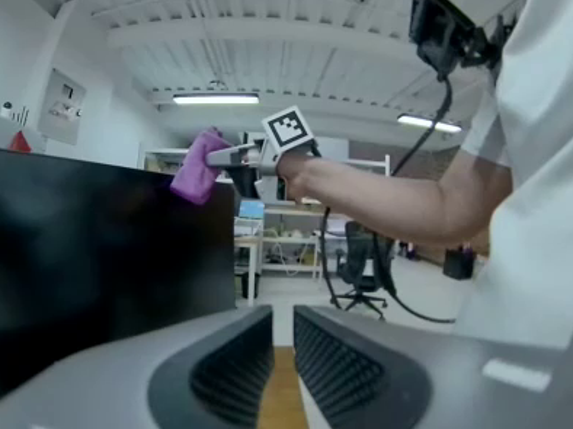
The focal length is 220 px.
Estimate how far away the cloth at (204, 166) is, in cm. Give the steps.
Actual size ≈ 6.6 cm
Endpoints: (185, 157), (218, 172)
Apparent size = √((218 - 185)² + (172 - 157)²) = 36 px
Depth = focal length × actual size / apparent size = 220 × 6.6 / 36 = 40.3 cm
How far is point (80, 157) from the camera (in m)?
1.650
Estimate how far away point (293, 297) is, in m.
2.411
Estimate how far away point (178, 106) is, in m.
3.366
